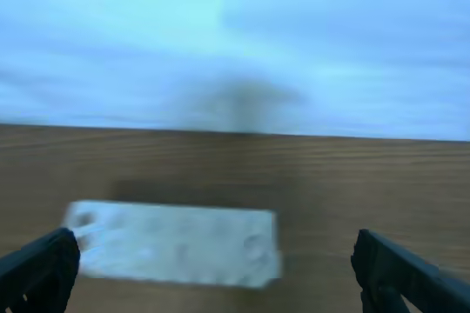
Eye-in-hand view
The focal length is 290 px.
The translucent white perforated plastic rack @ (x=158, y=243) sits 6.1 in from the gripper's fingertips.
